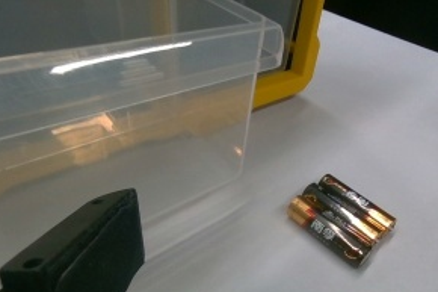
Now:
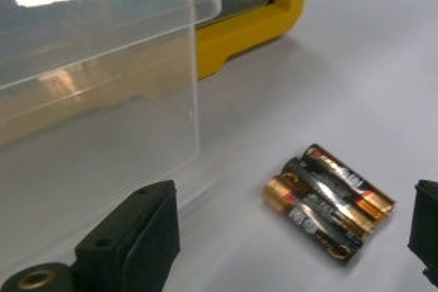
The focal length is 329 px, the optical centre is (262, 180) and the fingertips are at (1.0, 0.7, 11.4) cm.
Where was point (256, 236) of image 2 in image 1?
[283, 242]
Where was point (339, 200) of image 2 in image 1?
[350, 215]
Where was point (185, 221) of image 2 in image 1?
[223, 230]
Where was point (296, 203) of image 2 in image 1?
[317, 216]
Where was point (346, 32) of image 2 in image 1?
[347, 95]
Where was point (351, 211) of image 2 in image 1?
[360, 223]
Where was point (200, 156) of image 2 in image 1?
[236, 180]
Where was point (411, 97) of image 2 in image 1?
[404, 144]
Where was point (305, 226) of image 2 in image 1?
[325, 233]
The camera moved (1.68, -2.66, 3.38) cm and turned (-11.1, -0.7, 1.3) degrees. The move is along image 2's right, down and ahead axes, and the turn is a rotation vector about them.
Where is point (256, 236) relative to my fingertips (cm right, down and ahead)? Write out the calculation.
In image 1: (283, 242)
Lens distortion: small
Without the rotation = (283, 242) rotated by (11.1, 0.7, -1.3) degrees = (287, 177)
Disparity in y = 177 - 236 = -59 px
Pixels from centre = 177 - 180 = -3 px
Depth = (focal length * move down - pixels from centre * move ahead) / disparity = (329 * (-2.66) - (-3) * 3.38) / (-59) = (-875.14 - (-10.14)) / (-59) = -865 / (-59) = 14.7 cm
Right of the camera = (x - centre x) * depth / focal length = (256 - 262) * 14.7 / 329 = -0.3 cm
Down from the camera = (y - centre y) * depth / focal length = (236 - 180) * 14.7 / 329 = 2.5 cm
Offset = (right, down, depth) - fingertips = (-0.3, 2.5, 14.7) - (1.0, 0.7, 11.4) = (-1.3, 1.8, 3.3) cm
Between the fingers? no
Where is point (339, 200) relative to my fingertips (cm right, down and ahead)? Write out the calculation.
In image 1: (350, 215)
Lens distortion: small
Without the rotation = (350, 215) rotated by (11.1, 0.7, -1.3) degrees = (354, 149)
Disparity in y = 149 - 200 = -51 px
Pixels from centre = 149 - 180 = -31 px
Depth = (focal length * move down - pixels from centre * move ahead) / disparity = (329 * (-2.66) - (-31) * 3.38) / (-51) = (-875.14 - (-104.78)) / (-51) = -770.36 / (-51) = 15.1 cm
Right of the camera = (x - centre x) * depth / focal length = (339 - 262) * 15.1 / 329 = 3.5 cm
Down from the camera = (y - centre y) * depth / focal length = (200 - 180) * 15.1 / 329 = 0.9 cm
Offset = (right, down, depth) - fingertips = (3.5, 0.9, 15.1) - (1.0, 0.7, 11.4) = (2.5, 0.2, 3.7) cm
Between the fingers? no
